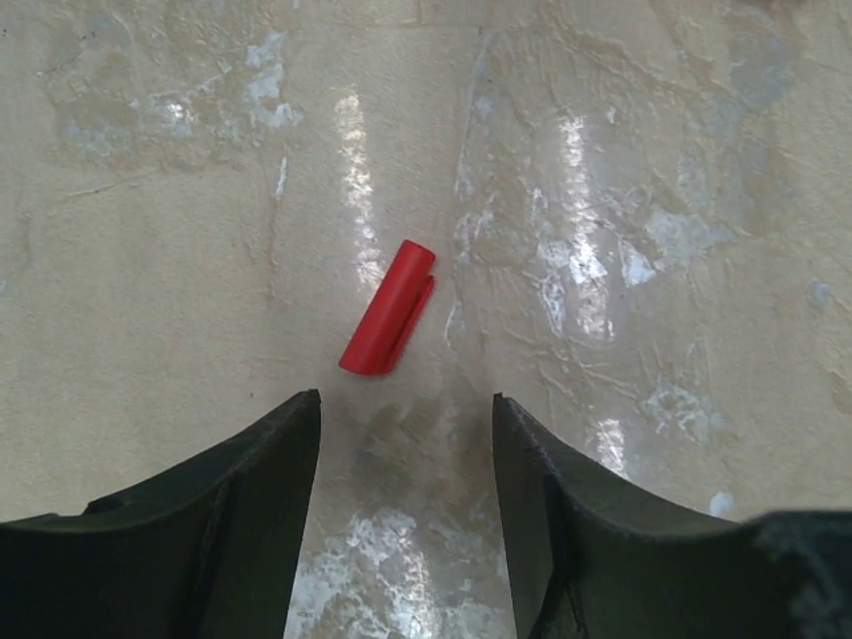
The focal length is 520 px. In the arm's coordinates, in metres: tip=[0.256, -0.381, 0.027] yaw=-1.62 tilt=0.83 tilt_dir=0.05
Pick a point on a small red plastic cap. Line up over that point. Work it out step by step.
Small red plastic cap: pixel (392, 316)
Spot straight below the gripper: (411, 402)
Gap right in the picture ≈ -0.005 m
Gap up in the picture ≈ 0.027 m
Picture right, in the arm's axes = (cos(yaw), sin(yaw)) = (cos(-1.62), sin(-1.62)) = (-0.049, -0.999)
Picture up, in the arm's axes = (-sin(yaw), cos(yaw)) = (0.999, -0.049)
Move = gap right × picture right + gap up × picture up = -0.005 × (-0.049, -0.999) + 0.027 × (0.999, -0.049) = (0.027, 0.004) m
New position = tip + move = (0.256, -0.381) + (0.027, 0.004) = (0.283, -0.377) m
Length of the move = √(0.027² + 0.004²) = 0.027 m
Lined up before moving (within 0.02 m)? 0.027 ≥ 0.02, so no
